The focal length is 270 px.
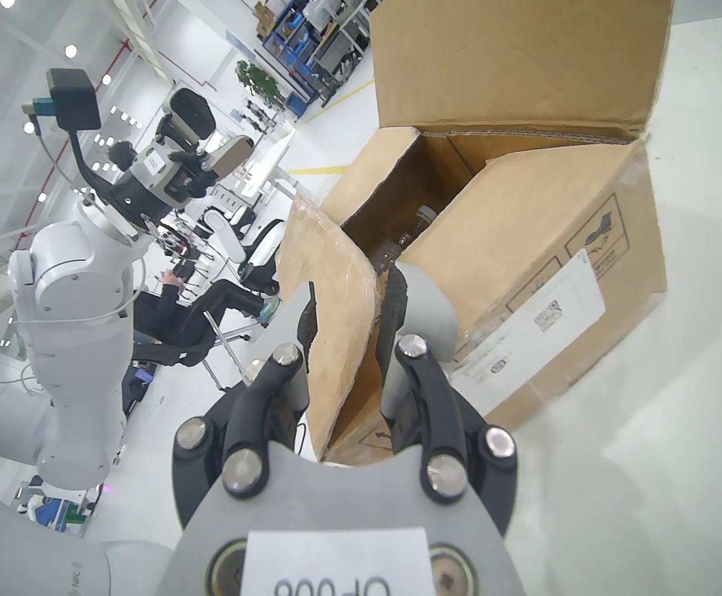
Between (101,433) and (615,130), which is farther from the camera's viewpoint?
(101,433)

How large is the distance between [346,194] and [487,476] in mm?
304

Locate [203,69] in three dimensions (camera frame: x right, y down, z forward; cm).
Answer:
(-317.1, -479.2, 559.4)

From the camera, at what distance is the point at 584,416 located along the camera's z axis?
19.4 centimetres

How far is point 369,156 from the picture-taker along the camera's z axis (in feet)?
1.051

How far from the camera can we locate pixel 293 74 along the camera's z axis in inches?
209.75

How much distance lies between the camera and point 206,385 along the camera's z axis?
2.694 m

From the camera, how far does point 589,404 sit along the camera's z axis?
196 millimetres

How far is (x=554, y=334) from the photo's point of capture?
0.159m

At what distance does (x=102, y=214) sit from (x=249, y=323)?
100.18 inches

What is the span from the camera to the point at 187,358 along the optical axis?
71.12 inches

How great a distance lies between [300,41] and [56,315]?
6513 millimetres

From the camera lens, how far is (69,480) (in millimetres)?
351

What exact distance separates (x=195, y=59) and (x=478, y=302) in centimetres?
800.2

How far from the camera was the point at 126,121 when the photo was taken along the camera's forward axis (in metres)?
5.453

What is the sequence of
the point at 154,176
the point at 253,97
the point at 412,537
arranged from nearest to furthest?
the point at 412,537 → the point at 154,176 → the point at 253,97

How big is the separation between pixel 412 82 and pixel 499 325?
0.257 m

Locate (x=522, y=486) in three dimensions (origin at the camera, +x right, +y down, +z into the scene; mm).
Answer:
(139, 158, 204)

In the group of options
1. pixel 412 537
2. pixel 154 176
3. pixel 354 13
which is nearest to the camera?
pixel 412 537

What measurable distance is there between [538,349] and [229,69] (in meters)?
7.760

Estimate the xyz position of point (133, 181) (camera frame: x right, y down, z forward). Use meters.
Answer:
(-0.229, -0.114, 0.278)

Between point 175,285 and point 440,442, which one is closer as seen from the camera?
point 440,442
